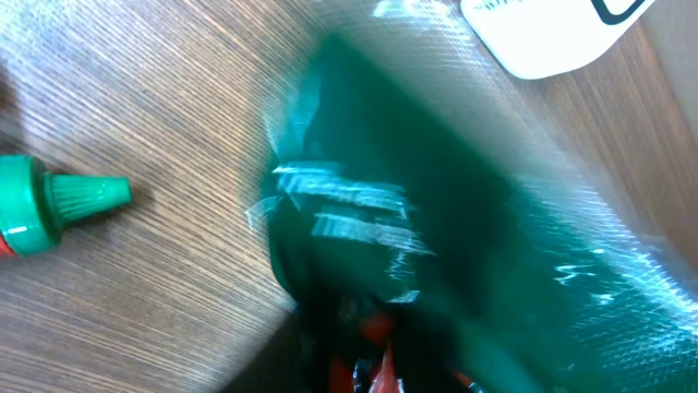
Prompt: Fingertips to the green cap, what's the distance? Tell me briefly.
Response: The gap is 134 mm.

